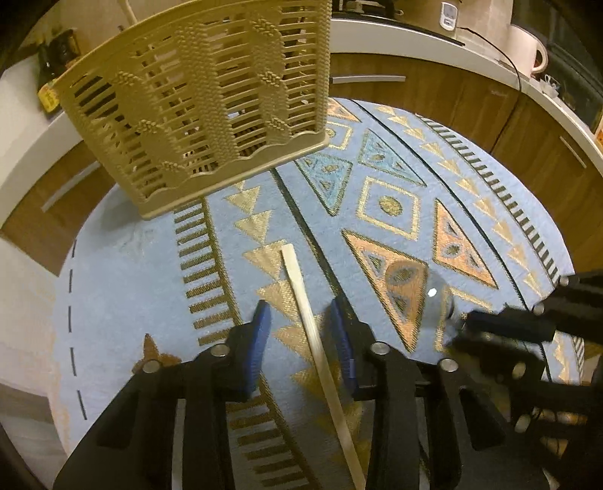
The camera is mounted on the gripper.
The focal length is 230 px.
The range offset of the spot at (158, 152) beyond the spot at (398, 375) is 6.2 centimeters.
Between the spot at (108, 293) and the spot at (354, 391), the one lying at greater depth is the spot at (108, 293).
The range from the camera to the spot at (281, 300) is 13.3 centimeters.
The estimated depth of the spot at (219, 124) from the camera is 13.2 centimeters.
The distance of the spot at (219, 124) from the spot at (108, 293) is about 15.7 centimeters.
